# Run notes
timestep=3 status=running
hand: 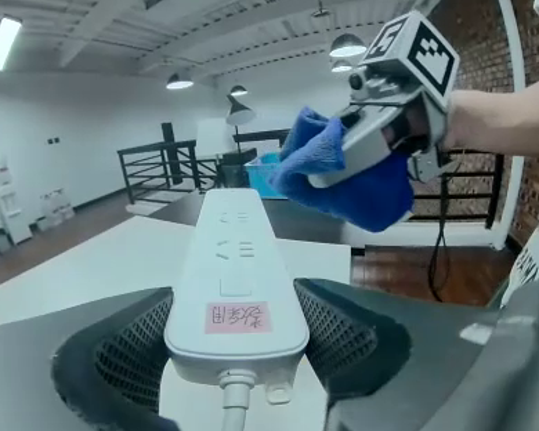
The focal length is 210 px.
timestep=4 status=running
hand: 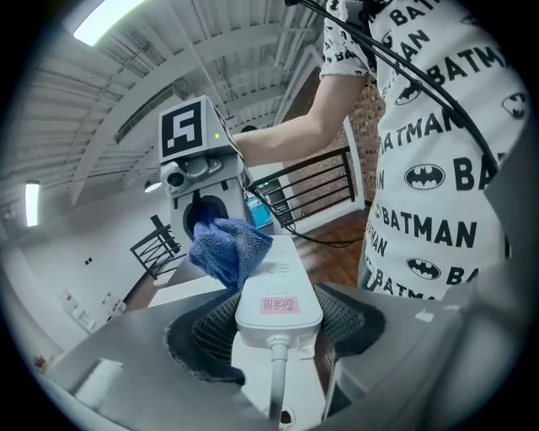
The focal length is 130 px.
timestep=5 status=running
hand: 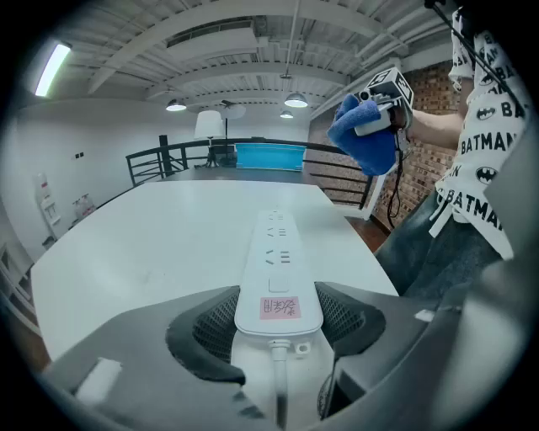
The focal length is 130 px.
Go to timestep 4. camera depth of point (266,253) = 0.12 m
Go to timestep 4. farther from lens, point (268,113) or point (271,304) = Point (268,113)
